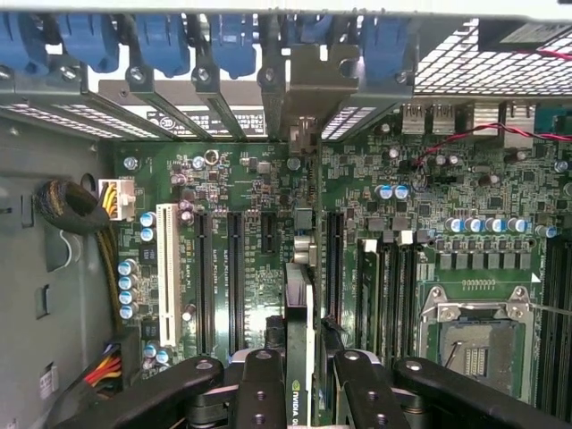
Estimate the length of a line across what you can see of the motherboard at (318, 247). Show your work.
Real size ≈ 27.4 cm
Opposite edges: (119, 234), (545, 263)
Apparent size = √((545 − 119)² + (263 − 234)²) = 427 px
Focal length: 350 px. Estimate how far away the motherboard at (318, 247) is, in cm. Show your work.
Distance from the camera = focal length × real size ÷ apparent size = 350 × 27.4 ÷ 427 = 22.5 cm
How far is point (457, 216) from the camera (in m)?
0.22
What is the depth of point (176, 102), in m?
0.12
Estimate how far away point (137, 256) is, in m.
0.22
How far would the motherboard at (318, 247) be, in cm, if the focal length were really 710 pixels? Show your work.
Distance from the camera = focal length × real size ÷ apparent size = 710 × 27.4 ÷ 427 = 45.6 cm
